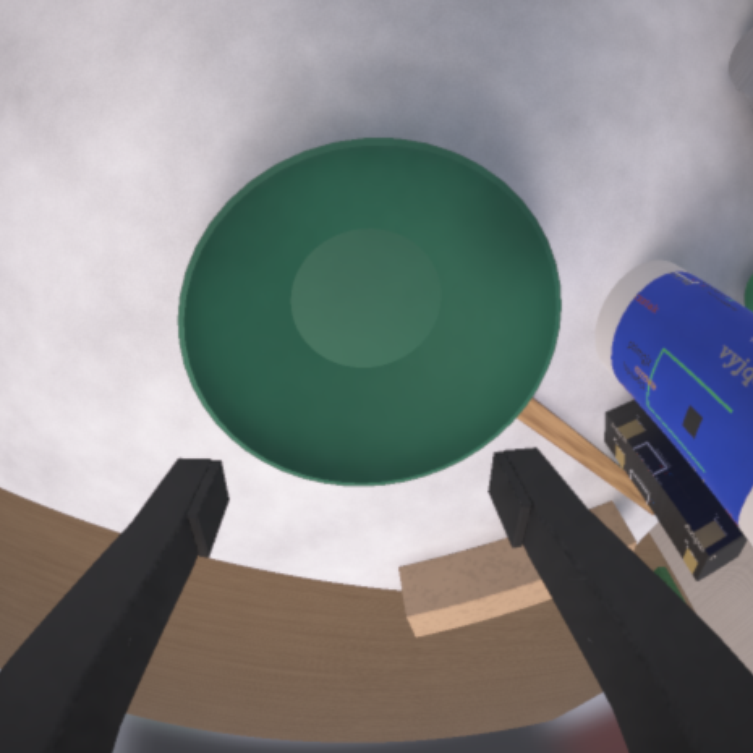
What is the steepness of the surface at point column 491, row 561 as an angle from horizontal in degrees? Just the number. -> 90
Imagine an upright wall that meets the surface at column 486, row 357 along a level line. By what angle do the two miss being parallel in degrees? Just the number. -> 46
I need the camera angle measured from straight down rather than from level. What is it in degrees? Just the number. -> 33
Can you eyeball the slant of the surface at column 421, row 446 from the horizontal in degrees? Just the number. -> 55
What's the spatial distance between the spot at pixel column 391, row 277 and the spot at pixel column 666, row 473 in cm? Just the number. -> 15.4
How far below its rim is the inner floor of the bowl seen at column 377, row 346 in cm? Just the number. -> 3.4
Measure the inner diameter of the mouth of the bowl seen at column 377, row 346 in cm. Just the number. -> 12.0
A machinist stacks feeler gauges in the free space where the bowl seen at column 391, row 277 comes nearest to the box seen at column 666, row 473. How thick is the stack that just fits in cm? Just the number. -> 8.4
